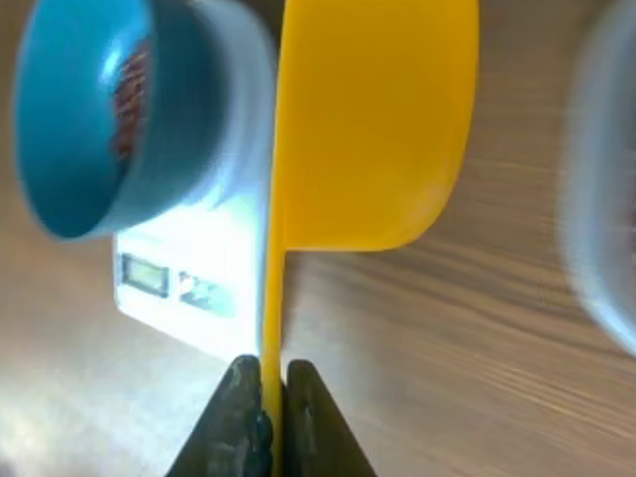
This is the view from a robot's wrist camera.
Along the gripper's forward direction, how far do the fingertips have left to the yellow scoop, in cm?
Answer:
2.8
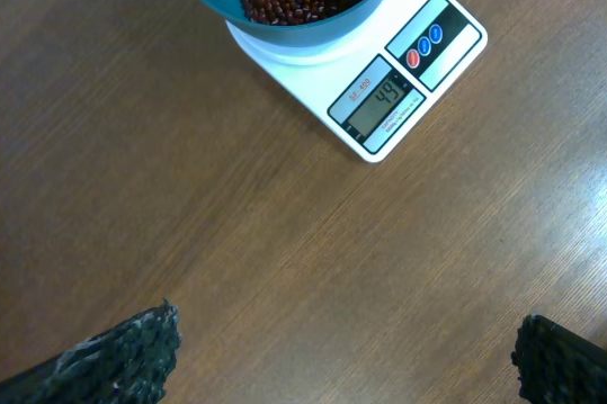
Along the gripper's forward direction, how far do the fingertips have left to the display at (386, 96), in cm?
Answer:
24.7
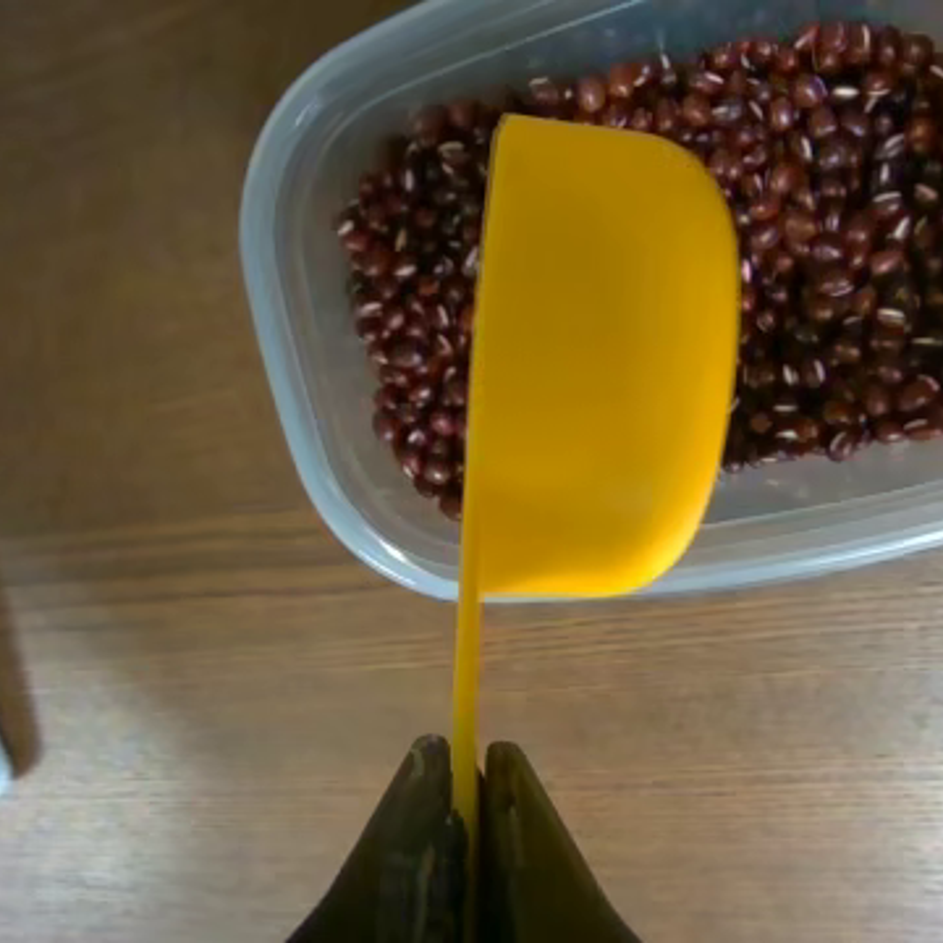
Along the gripper's forward direction, how far do the fingertips have left to the yellow scoop, in cm?
Answer:
3.2
